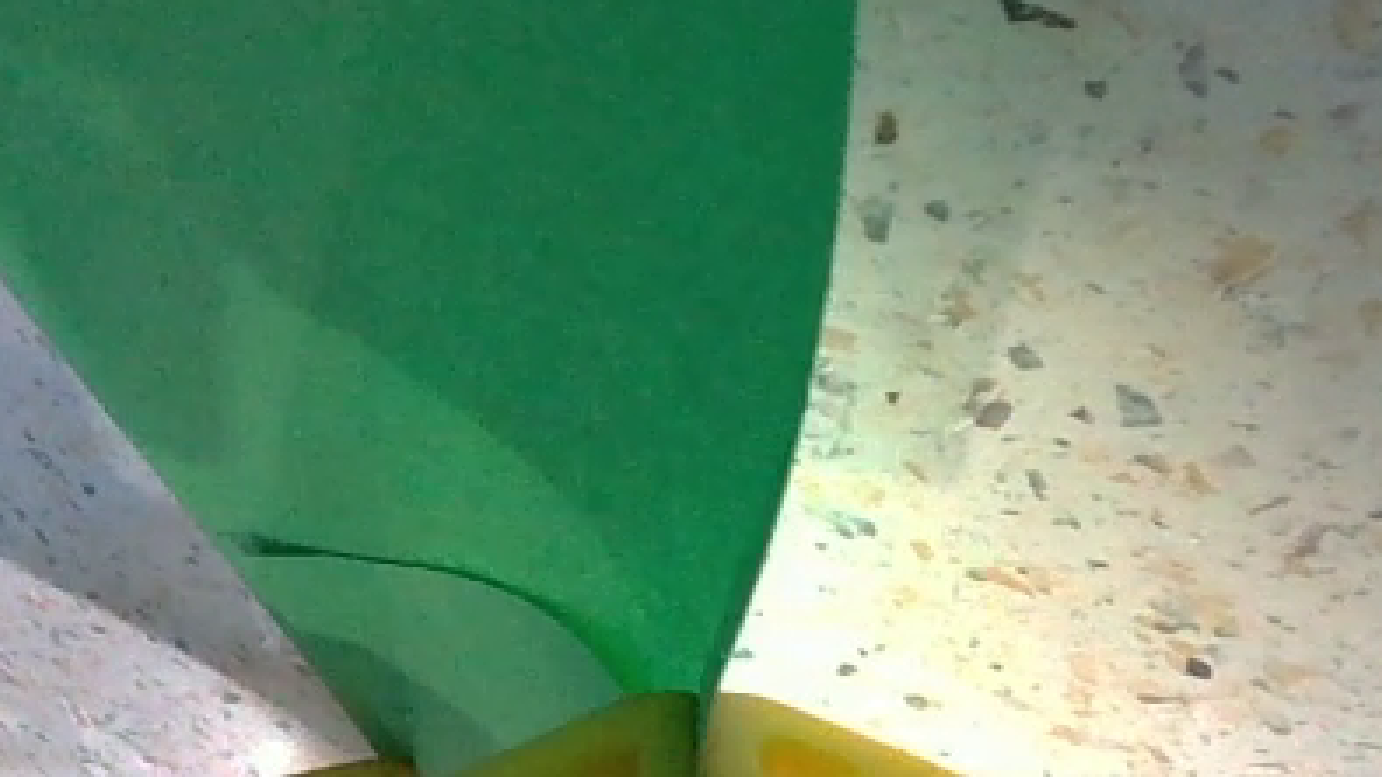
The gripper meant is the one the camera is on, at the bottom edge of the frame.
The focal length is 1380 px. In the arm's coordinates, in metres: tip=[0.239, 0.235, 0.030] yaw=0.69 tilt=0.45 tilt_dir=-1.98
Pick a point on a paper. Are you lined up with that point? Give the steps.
Paper: at (645, 491)
Spot straight below the gripper: (813, 531)
Offset right in the image ~ -0.013 m
Offset up in the image ~ 0.003 m
Image right, in the arm's axes = (cos(yaw), sin(yaw)) = (cos(0.69), sin(0.69)) = (0.771, 0.637)
Image up, in the arm's axes = (-sin(yaw), cos(yaw)) = (-0.637, 0.771)
Move = offset right * image right + offset up * image up = -0.013 * (0.771, 0.637) + 0.003 * (-0.637, 0.771) = (-0.012, -0.006) m
Target = tip + move = (0.239, 0.235) + (-0.012, -0.006) = (0.227, 0.229) m
Length of the move = sqrt((-0.012)**2 + (-0.006)**2) = 0.013 m
Lined up (within 0.02 m)? 0.013 < 0.02, so yes
